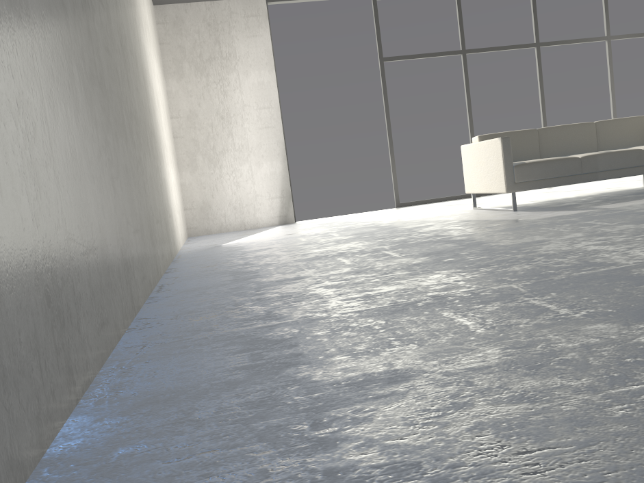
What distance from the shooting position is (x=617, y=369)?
1.15 metres

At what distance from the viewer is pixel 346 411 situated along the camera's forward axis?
111 centimetres

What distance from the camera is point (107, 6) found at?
279 cm

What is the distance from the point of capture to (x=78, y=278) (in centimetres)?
153

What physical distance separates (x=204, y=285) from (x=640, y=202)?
315cm

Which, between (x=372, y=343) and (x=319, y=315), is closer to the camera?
(x=372, y=343)

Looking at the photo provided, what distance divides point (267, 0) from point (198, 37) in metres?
0.90

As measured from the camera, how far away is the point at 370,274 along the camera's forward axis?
2621mm

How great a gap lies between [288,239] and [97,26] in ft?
8.83

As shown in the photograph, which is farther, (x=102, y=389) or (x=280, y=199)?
(x=280, y=199)

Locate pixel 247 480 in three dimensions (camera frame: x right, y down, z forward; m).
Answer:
(-0.11, 0.35, 0.90)

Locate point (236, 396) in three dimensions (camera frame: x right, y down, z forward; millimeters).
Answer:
(-180, 325, 1274)

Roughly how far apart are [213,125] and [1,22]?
5.54 m

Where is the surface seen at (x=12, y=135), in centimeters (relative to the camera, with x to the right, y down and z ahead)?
(-60, -21, 117)

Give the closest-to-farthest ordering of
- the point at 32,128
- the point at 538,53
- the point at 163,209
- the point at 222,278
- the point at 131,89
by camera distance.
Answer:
the point at 32,128 → the point at 222,278 → the point at 131,89 → the point at 163,209 → the point at 538,53

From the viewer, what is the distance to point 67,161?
159 cm

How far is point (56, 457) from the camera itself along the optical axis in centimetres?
107

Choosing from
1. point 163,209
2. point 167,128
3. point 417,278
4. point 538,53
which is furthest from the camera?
point 538,53

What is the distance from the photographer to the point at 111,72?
264 cm

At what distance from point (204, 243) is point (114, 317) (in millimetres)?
3699

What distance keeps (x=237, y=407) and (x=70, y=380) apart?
0.40 metres

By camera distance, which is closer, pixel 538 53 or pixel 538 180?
pixel 538 180

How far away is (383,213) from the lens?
6647 mm
